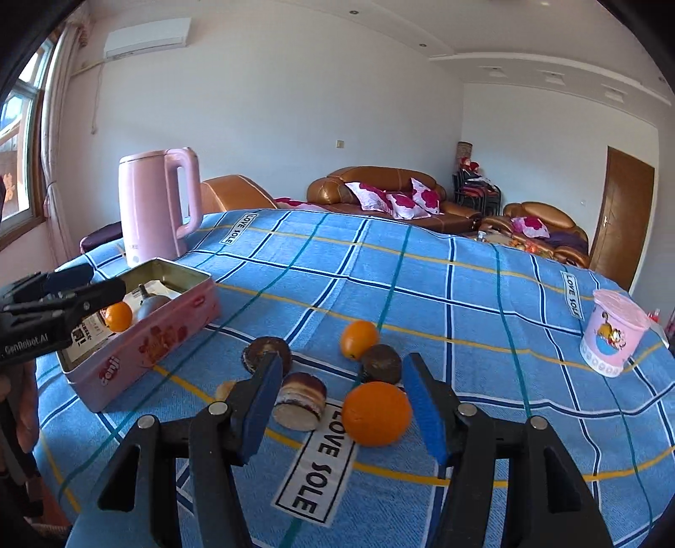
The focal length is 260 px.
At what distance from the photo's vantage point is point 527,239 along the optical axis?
92.13 inches

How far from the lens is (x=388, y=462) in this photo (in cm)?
14.2

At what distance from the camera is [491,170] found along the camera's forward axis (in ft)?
11.045

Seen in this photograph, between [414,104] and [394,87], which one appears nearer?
[394,87]

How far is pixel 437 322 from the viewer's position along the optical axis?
0.282 metres

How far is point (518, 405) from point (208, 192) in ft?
4.843

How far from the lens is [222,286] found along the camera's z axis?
33.4cm

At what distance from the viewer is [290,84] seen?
6.295ft

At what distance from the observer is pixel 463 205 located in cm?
342.8

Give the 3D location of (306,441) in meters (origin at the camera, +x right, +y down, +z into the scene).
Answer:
(-0.023, 0.103, 0.154)

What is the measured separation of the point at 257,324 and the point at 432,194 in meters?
3.169

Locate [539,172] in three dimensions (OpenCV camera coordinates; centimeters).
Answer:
(297.4, -175.9, 271.6)

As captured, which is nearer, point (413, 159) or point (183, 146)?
point (183, 146)

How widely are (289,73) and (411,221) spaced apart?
1.967 metres

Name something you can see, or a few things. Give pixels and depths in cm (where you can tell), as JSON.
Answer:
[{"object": "pink kettle", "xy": [156, 210], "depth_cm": 36.1}, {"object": "pink tin box", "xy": [139, 358], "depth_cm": 17.9}, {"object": "pink cup", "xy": [614, 333]}, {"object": "dark purple fruit", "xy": [152, 304], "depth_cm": 20.8}, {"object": "large orange", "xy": [377, 414], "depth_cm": 14.7}, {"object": "small orange", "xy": [118, 316], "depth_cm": 21.7}]

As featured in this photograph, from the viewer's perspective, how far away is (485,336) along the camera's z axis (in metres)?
0.259

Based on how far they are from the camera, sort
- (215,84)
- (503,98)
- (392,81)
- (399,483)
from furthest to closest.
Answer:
(503,98)
(392,81)
(215,84)
(399,483)

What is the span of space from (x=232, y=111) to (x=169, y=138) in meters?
0.614
